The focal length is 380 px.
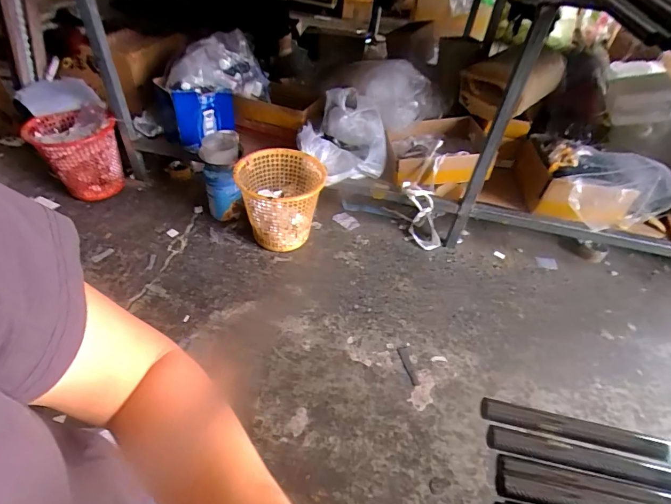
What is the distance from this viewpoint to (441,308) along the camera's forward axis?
118.3 centimetres

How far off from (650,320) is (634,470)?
1.08 metres

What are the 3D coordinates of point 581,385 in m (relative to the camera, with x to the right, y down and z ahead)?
(0.660, 0.359, 1.037)

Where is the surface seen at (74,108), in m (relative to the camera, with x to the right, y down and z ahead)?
(-0.892, -0.490, 1.277)

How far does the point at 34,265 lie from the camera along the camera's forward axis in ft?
0.68

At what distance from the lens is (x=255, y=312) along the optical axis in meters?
1.09

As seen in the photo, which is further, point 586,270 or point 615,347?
point 586,270

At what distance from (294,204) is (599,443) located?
2.913 ft

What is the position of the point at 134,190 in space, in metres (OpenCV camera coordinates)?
(-0.769, -0.234, 1.433)

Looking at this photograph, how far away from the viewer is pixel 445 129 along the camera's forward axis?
4.822ft

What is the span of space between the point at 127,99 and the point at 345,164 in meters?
0.80

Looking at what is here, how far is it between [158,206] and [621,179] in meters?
1.51

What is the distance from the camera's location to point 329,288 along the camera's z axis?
1187mm

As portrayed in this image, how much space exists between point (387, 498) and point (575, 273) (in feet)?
3.25

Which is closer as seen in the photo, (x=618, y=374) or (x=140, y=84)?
(x=618, y=374)

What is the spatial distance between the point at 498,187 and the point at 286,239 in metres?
0.94

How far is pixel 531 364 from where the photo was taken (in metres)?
1.06

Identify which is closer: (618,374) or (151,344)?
(151,344)

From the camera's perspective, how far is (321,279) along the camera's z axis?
1.22 metres

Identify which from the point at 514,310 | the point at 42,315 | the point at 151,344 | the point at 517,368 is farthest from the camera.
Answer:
the point at 514,310

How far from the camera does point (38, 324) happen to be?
20.4 centimetres

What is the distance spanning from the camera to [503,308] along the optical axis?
120.3 cm

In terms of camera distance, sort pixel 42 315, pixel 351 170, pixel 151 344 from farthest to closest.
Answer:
1. pixel 351 170
2. pixel 151 344
3. pixel 42 315
